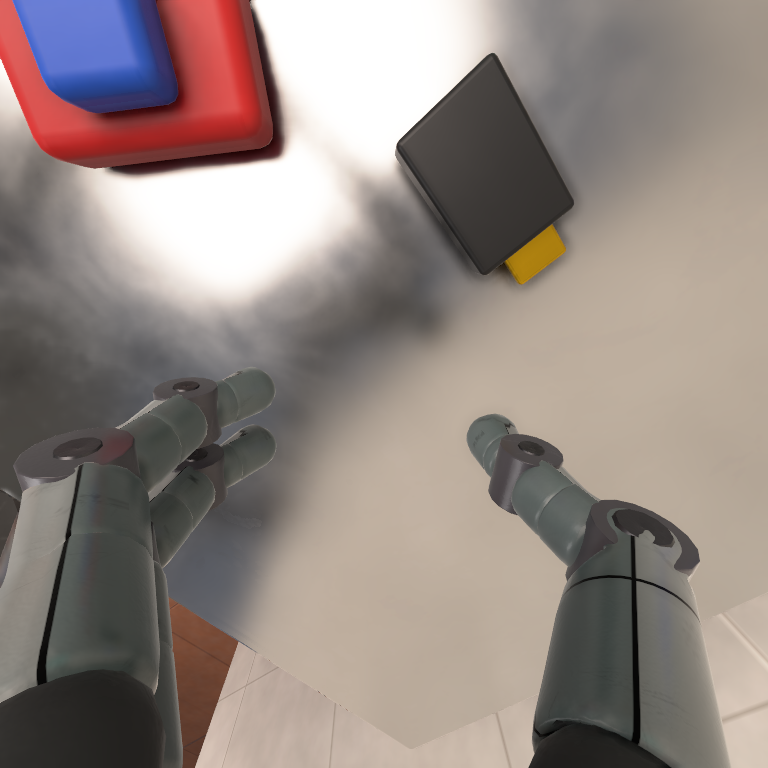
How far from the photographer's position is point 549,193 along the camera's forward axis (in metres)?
0.151

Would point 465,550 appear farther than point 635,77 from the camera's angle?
Yes

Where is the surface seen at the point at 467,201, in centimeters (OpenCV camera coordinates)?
(3.7, -8.0, 15.2)

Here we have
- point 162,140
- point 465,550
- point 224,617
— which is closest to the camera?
point 162,140

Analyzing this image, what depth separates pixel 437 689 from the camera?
322 millimetres

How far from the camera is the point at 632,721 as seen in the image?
0.042 meters

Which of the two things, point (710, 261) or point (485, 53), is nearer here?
point (485, 53)

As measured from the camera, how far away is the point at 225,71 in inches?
4.87

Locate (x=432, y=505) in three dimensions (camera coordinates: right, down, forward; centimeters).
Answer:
(3.4, 8.4, 23.9)

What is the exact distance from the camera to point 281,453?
220 mm

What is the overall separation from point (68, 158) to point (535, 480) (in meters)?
0.209

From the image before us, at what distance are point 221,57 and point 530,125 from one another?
12.0 cm

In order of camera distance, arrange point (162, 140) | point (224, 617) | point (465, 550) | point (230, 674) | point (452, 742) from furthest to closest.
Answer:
point (230, 674), point (452, 742), point (224, 617), point (465, 550), point (162, 140)

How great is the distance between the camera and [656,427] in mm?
218

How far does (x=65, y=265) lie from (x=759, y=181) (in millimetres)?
347

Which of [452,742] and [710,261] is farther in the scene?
[452,742]

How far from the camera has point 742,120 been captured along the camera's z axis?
0.157m

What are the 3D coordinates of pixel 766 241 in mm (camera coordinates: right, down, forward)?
(197, -73, 177)

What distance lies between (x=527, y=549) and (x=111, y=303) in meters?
0.311

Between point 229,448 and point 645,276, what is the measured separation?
217 mm

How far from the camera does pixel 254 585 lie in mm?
265

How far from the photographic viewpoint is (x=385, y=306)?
18.6 centimetres

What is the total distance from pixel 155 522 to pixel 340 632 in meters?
0.271
